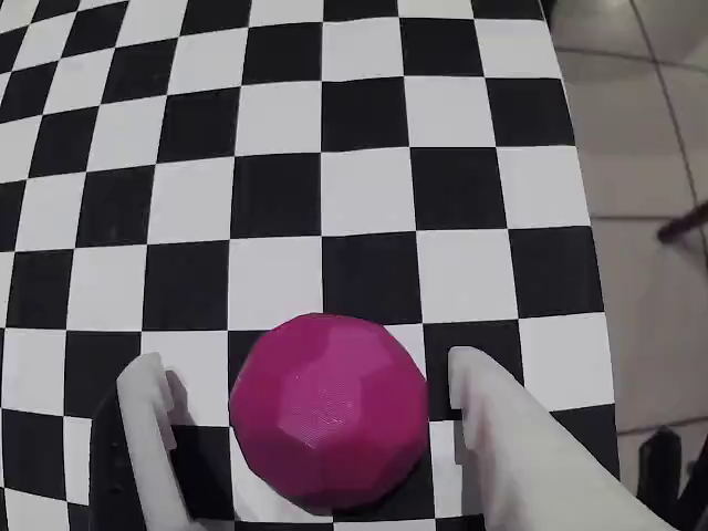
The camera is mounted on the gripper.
quick q: the spot at (177, 208) under 50 millimeters from the cam?
Answer: nope
Depth to the spot at (116, 210), please.
Answer: ~129 millimeters
Tell me: the spot at (258, 393) or the spot at (570, 187), which is nearer the camera?
Answer: the spot at (258, 393)
Give the depth of the spot at (302, 139) relative to the camera.
Answer: ~138 millimeters
how far between the spot at (570, 187) and the spot at (543, 50)
Answer: ~42 millimeters
